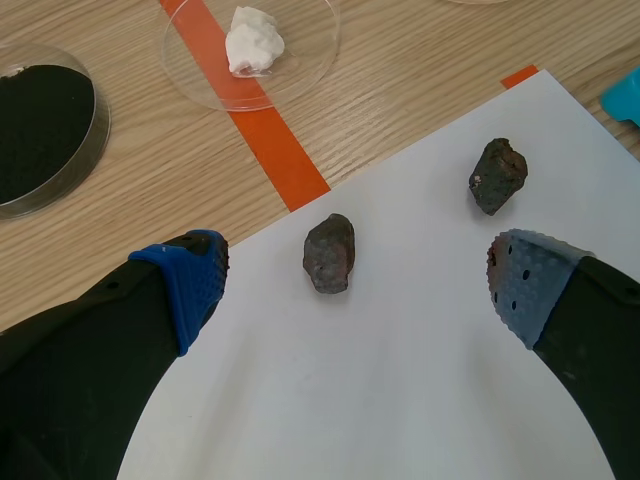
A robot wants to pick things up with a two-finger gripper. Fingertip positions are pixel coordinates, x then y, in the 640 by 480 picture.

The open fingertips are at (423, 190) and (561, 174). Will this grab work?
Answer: Yes

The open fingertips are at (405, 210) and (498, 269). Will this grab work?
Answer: No

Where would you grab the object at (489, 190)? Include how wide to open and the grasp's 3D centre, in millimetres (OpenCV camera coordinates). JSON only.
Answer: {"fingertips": [[444, 159], [535, 215]], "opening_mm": 42, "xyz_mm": [67, -25, 159]}

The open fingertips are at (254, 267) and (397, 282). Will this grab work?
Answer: Yes

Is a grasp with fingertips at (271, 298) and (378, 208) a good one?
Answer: Yes

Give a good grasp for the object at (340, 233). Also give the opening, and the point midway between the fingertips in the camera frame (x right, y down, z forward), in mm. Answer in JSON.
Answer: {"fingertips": [[275, 251], [379, 260]], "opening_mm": 40, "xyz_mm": [1, 3, 153]}

